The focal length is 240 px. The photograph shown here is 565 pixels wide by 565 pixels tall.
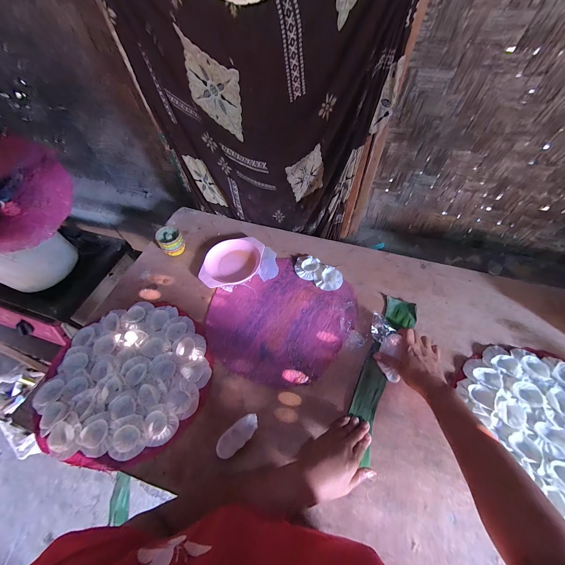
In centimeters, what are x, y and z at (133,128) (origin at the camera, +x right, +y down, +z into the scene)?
(-51.9, -53.4, 83.6)

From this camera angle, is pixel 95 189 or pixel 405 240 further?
pixel 95 189

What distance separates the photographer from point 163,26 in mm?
420

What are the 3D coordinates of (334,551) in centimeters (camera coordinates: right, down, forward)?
(5.6, 29.1, 26.0)

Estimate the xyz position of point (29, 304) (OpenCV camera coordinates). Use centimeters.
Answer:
(-75.4, 6.6, 71.6)

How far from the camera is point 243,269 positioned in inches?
26.19

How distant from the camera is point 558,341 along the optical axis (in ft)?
1.742

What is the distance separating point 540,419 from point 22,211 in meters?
1.108

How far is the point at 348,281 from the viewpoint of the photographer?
635 mm

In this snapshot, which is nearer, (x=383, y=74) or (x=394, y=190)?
(x=383, y=74)

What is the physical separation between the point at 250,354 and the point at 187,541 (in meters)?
0.309

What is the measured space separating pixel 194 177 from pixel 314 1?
45.5 centimetres

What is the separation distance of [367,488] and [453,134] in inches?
29.57

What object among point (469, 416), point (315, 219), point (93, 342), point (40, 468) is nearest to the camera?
point (469, 416)

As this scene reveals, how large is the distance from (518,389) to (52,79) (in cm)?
148.2

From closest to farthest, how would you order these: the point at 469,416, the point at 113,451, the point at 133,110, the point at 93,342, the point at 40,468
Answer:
the point at 469,416
the point at 113,451
the point at 93,342
the point at 133,110
the point at 40,468

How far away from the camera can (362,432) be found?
449 millimetres

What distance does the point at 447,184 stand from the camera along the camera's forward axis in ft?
2.124

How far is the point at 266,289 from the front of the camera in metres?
0.627

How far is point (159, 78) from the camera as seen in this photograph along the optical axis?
497 mm

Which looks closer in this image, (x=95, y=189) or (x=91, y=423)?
(x=91, y=423)

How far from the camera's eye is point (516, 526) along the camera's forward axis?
27.0cm

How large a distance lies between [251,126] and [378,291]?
489 millimetres
